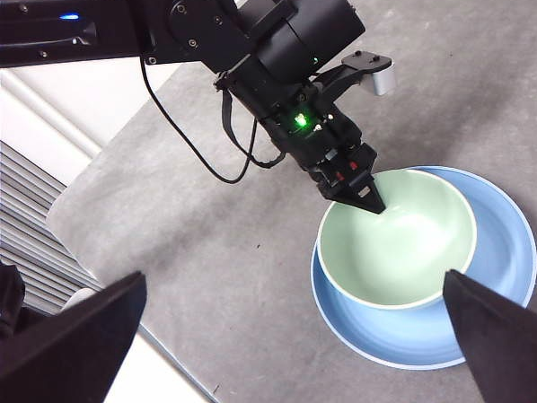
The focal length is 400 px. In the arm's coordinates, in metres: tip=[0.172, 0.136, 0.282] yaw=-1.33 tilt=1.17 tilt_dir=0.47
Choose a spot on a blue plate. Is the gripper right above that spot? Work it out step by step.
Blue plate: at (503, 282)
Where the gripper would land: below the picture
Gap right in the picture ≈ 0.066 m
Gap up in the picture ≈ 0.112 m
Picture right, in the arm's axes = (cos(yaw), sin(yaw)) = (cos(-1.33), sin(-1.33)) = (0.238, -0.971)
Picture up, in the arm's axes = (-sin(yaw), cos(yaw)) = (0.971, 0.238)
Move = gap right × picture right + gap up × picture up = 0.066 × (0.238, -0.971) + 0.112 × (0.971, 0.238) = (0.124, -0.037) m
Goal = tip + move = (0.172, 0.136) + (0.124, -0.037) = (0.296, 0.099) m
Length of the move = √(0.124² + (-0.037)²) = 0.129 m
Lined up (within 0.02 m)? 0.129 ≥ 0.02, so no
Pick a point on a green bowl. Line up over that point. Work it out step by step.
Green bowl: at (395, 232)
Where the gripper would land: below the picture
Gap right in the picture ≈ -0.009 m
Gap up in the picture ≈ 0.169 m
Picture right, in the arm's axes = (cos(yaw), sin(yaw)) = (cos(-1.33), sin(-1.33)) = (0.238, -0.971)
Picture up, in the arm's axes = (-sin(yaw), cos(yaw)) = (0.971, 0.238)
Move = gap right × picture right + gap up × picture up = -0.009 × (0.238, -0.971) + 0.169 × (0.971, 0.238) = (0.162, 0.049) m
Goal = tip + move = (0.172, 0.136) + (0.162, 0.049) = (0.334, 0.185) m
Length of the move = √(0.162² + 0.049²) = 0.169 m
Lined up already (within 0.02 m)? 0.169 ≥ 0.02, so no
